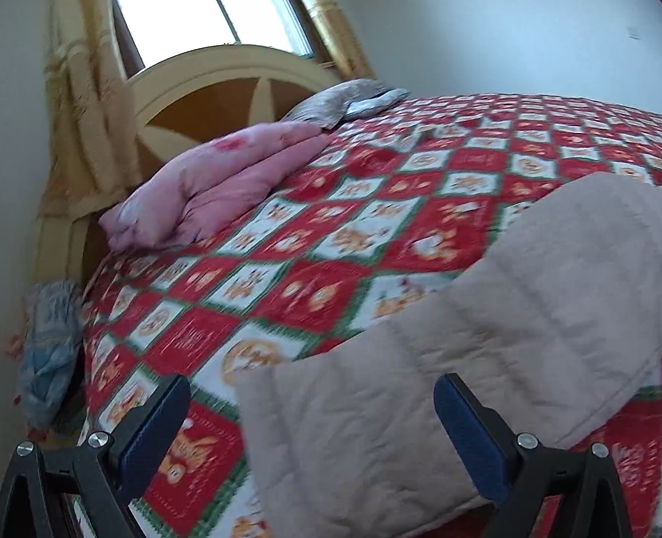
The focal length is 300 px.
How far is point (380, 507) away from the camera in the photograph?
112 mm

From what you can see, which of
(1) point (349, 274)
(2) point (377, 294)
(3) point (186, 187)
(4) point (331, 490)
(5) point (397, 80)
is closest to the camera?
(4) point (331, 490)

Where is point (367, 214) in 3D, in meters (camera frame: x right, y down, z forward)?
(0.049, -0.073, 0.401)

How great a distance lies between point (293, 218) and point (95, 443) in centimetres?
42.8

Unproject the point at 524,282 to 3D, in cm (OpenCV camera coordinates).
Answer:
(13.5, 0.7, 18.0)

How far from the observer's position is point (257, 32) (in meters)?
1.28

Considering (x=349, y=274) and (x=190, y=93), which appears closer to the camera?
(x=349, y=274)

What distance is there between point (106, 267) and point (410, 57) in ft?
7.54

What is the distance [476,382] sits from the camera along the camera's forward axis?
154 millimetres

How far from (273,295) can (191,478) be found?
0.19 meters

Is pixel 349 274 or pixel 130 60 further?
pixel 130 60

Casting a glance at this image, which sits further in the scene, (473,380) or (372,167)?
(372,167)

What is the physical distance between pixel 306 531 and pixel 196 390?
157 mm

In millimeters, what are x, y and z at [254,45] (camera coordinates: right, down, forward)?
(-321, -1028, 1073)

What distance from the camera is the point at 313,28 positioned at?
1447mm

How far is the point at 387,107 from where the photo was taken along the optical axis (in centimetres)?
117.7

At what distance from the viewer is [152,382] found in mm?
243

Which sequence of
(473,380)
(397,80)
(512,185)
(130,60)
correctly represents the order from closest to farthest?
(473,380), (512,185), (130,60), (397,80)

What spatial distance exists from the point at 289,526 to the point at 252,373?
10.7cm

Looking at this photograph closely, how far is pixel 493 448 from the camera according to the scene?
0.06m

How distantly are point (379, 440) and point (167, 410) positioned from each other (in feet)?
0.36

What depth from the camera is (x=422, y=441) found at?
0.445 ft

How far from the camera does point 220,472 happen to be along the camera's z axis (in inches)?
6.15
